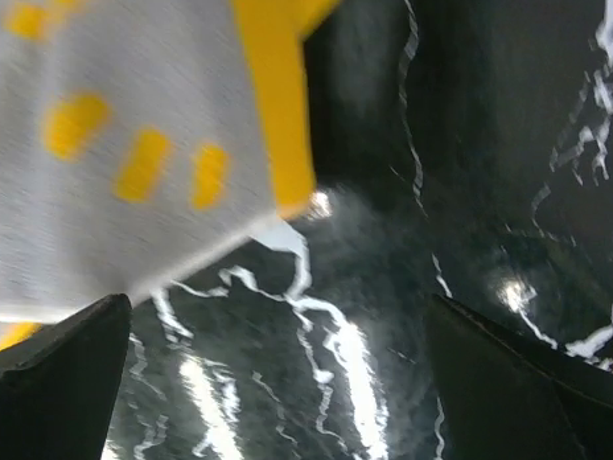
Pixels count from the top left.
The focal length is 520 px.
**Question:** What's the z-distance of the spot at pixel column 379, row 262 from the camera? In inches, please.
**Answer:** 7.3 inches

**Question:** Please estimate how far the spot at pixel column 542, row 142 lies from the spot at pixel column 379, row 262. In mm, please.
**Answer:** 66 millimeters

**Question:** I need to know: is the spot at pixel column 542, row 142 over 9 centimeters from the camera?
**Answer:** Yes

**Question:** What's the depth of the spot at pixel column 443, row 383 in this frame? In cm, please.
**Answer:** 13.6 centimeters

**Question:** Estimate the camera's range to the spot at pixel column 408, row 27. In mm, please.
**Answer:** 148 millimeters

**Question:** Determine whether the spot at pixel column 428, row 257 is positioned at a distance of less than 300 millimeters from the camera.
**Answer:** Yes

